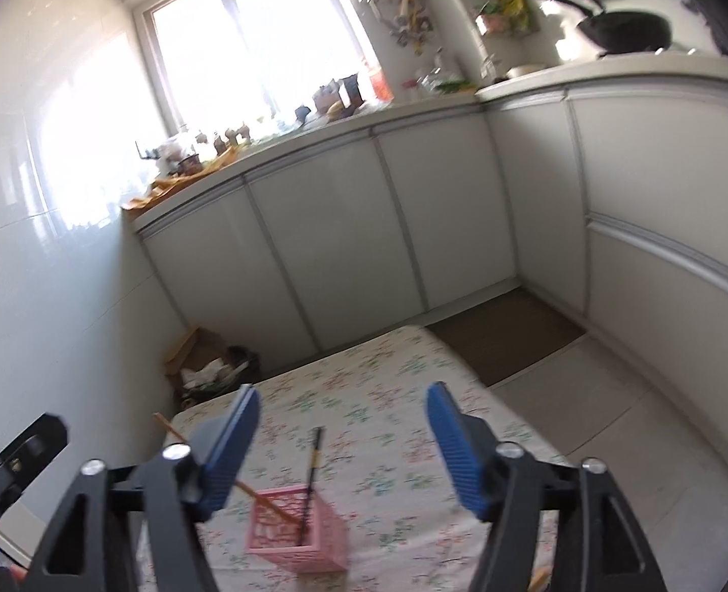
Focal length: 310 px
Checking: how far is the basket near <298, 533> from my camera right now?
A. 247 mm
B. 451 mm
A
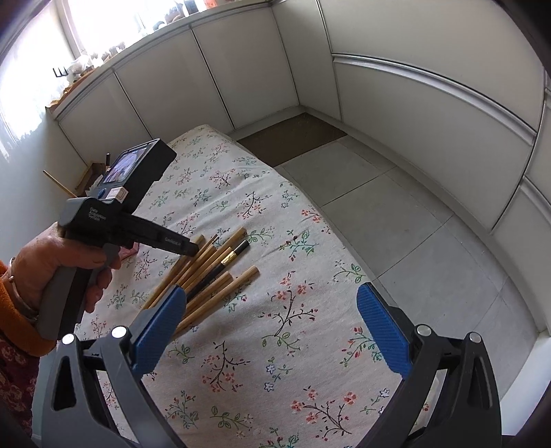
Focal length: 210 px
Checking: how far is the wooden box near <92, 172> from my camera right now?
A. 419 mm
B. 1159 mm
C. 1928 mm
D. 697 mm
D
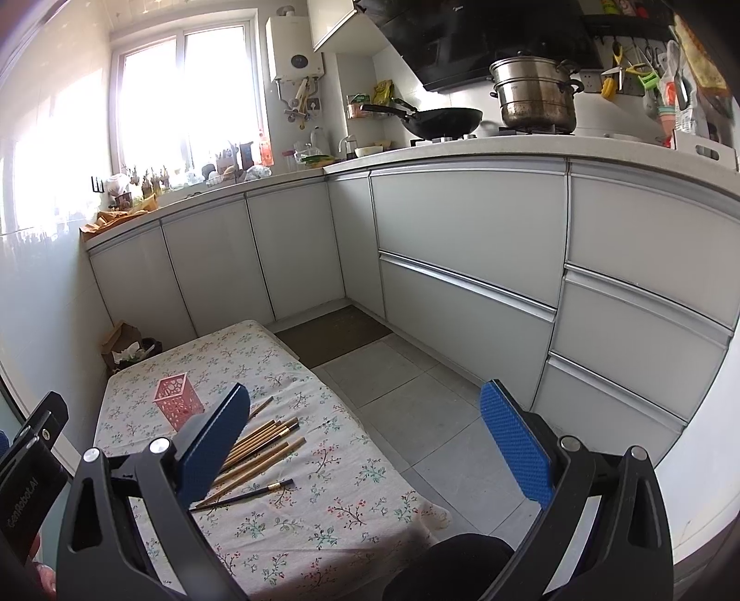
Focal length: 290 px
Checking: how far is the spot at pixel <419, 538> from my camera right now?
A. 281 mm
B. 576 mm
A
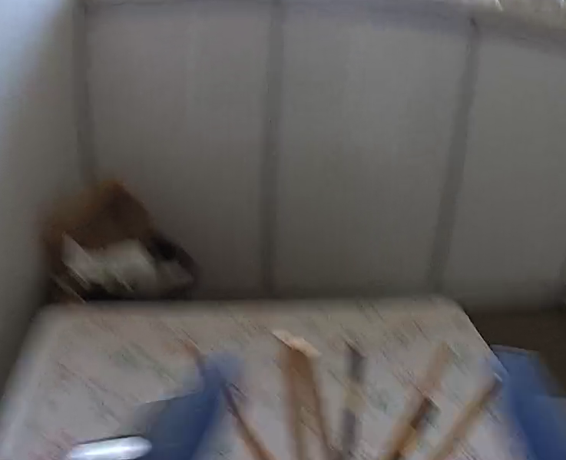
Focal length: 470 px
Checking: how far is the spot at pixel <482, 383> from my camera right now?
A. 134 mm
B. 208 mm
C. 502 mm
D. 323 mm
C
